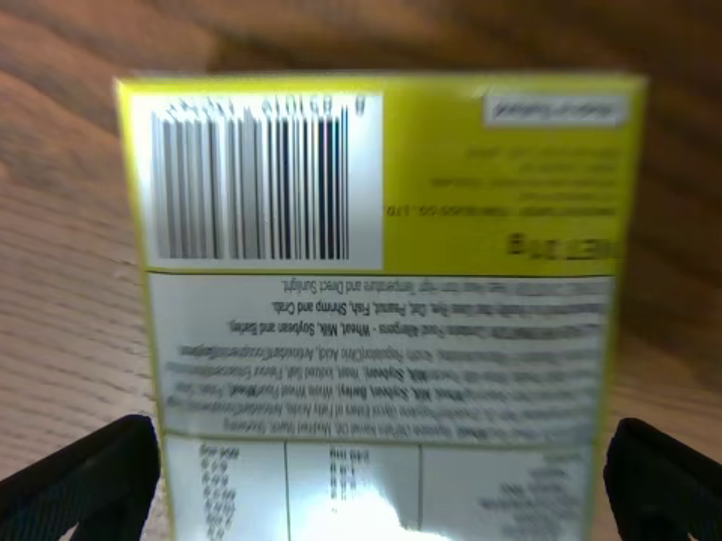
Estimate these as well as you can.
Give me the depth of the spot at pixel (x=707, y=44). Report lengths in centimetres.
Approximately 10 cm

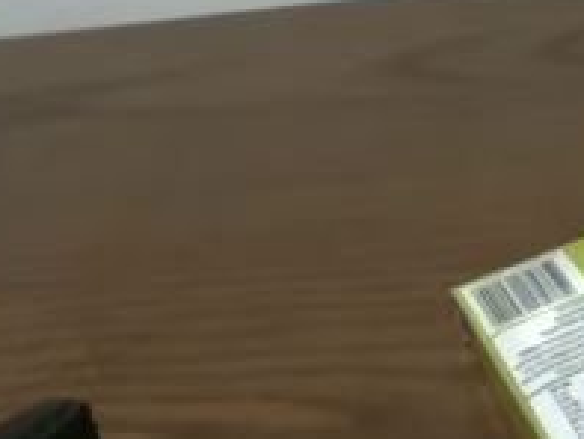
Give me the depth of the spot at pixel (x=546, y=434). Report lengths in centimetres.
Approximately 27 cm

